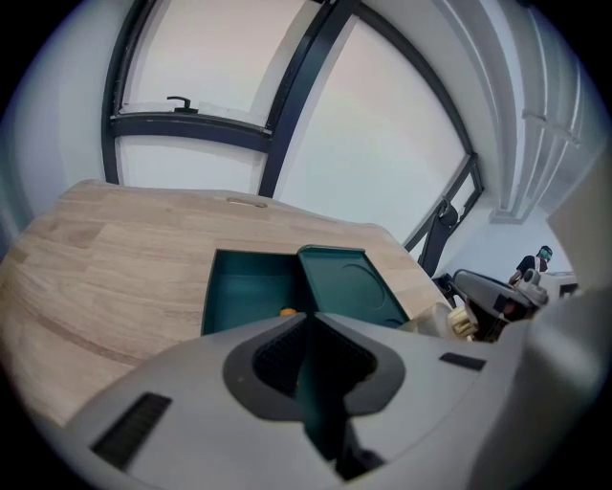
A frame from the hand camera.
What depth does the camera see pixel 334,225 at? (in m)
Around 0.479m
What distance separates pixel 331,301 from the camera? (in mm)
Around 155mm
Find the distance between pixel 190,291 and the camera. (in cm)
Around 15.9cm
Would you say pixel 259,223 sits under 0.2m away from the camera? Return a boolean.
False
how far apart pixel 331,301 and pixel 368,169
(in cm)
Around 90.0cm
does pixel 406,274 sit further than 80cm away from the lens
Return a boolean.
False
